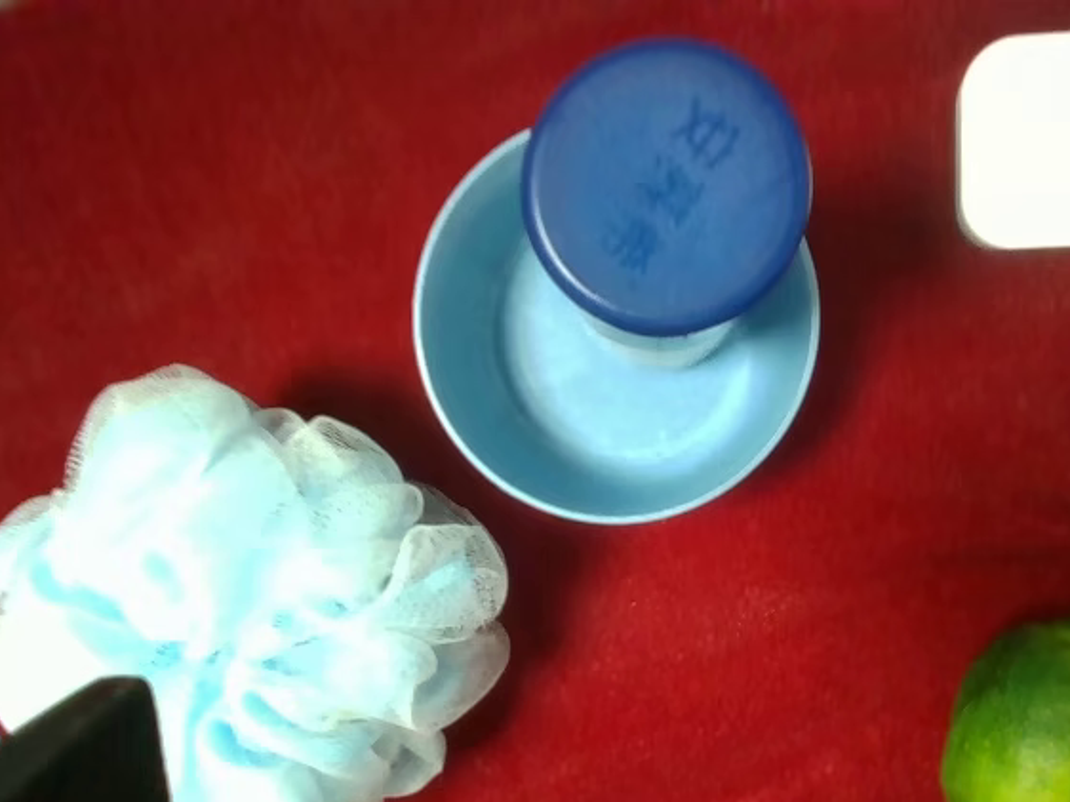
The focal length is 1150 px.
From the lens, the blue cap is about 19.4 centimetres away.
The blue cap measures 4.8 centimetres across.
